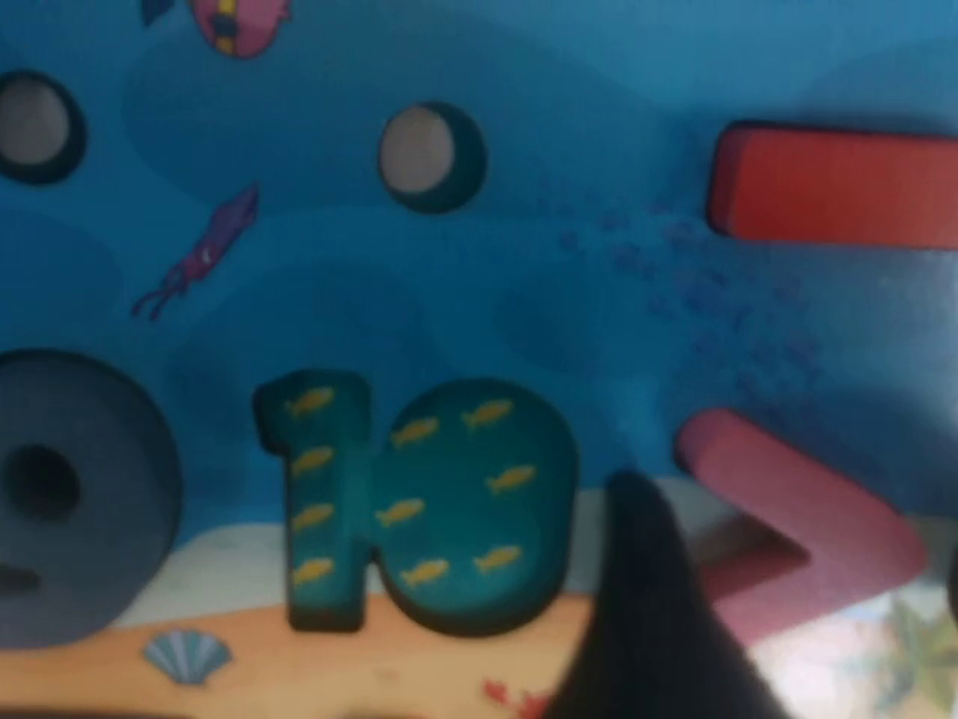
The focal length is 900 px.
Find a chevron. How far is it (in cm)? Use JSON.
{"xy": [809, 517], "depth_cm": 11.6}
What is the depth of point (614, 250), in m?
0.111
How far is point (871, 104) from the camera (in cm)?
10.5
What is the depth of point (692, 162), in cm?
10.7
